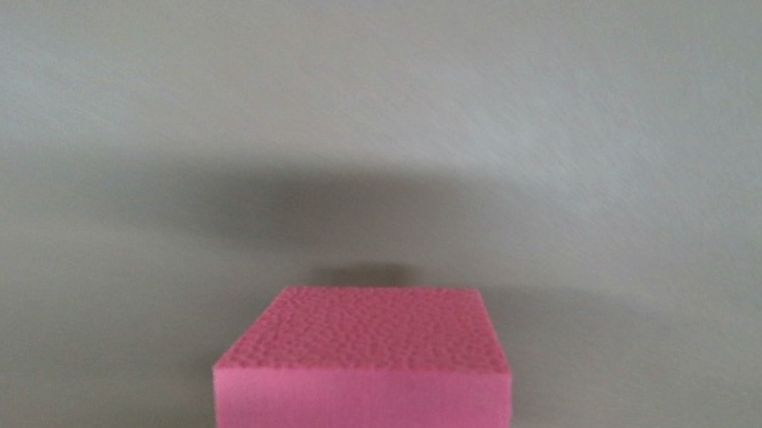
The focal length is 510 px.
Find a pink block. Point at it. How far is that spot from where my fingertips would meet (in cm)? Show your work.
Where the fingertips would meet: at (376, 423), depth ≈ 16.4 cm
Pink block: at (363, 396), depth ≈ 10.8 cm
Forward = object depth - fingertip depth = 10.8 - 16.4 = -5.6 cm
Right of the fingertips ≈ 0.1 cm
Down from the fingertips ≈ -2.6 cm
Total distance = √(forward² + right² + down²) = √((-5.6)² + 0.1² + (-2.6)²) = 6.2 cm
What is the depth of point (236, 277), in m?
0.214
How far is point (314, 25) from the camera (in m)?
0.200
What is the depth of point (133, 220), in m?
0.212
